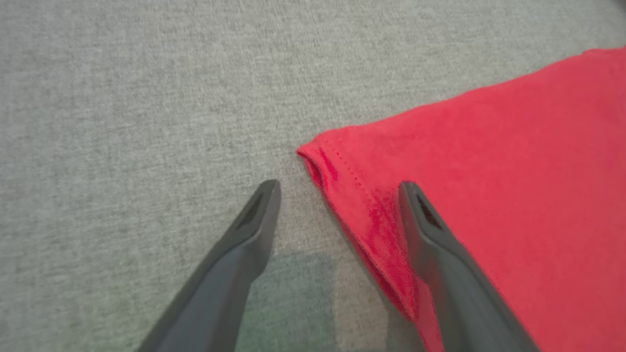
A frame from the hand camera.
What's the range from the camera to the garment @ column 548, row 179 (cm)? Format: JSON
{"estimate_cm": 12.3}
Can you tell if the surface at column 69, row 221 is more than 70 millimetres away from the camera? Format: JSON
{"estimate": true}
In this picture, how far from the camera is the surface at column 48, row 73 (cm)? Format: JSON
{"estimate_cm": 11.1}
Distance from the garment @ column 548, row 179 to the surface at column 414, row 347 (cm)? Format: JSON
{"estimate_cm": 9.5}
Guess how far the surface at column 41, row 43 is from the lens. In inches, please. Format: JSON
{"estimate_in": 4.5}
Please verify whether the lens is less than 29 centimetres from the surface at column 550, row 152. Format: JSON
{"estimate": true}
